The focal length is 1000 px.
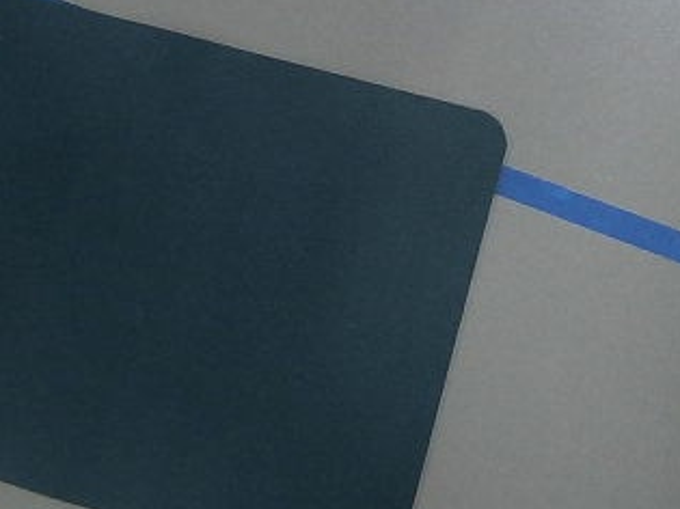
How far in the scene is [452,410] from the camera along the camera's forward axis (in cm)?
34.3

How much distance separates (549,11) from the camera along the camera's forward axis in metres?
0.337

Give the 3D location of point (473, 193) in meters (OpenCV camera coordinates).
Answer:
(0.045, -0.021, 0.338)

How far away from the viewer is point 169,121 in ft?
1.109

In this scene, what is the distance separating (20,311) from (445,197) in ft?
0.496

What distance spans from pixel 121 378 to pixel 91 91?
0.326 ft

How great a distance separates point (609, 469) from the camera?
34.4cm

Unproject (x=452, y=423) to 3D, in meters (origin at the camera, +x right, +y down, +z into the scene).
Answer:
(0.037, 0.056, 0.343)

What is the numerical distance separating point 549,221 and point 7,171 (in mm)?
186

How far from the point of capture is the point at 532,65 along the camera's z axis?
338 millimetres

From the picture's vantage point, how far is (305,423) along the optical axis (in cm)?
34.2

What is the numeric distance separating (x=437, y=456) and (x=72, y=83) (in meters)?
0.178

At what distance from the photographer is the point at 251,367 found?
342mm

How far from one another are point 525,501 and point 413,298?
0.250 feet

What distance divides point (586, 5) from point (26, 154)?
19.8cm

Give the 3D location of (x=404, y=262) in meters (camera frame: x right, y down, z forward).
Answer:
(0.022, 0.002, 0.340)

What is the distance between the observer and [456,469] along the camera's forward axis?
1.128 ft

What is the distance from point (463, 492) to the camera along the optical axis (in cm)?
34.4
